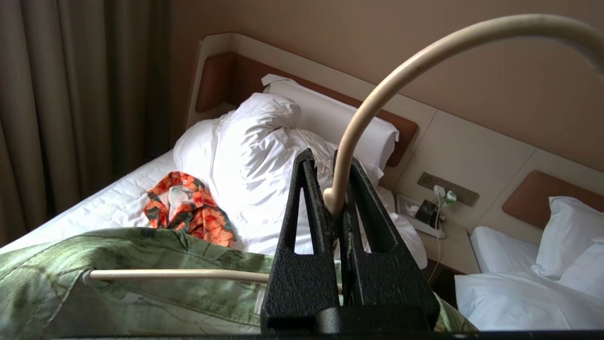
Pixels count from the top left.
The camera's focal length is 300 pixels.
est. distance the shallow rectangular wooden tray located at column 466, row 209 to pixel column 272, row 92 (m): Shallow rectangular wooden tray not visible.
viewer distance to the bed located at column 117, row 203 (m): 1.13
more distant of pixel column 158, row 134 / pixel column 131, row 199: pixel column 158, row 134
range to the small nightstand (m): 1.70
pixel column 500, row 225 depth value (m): 1.85
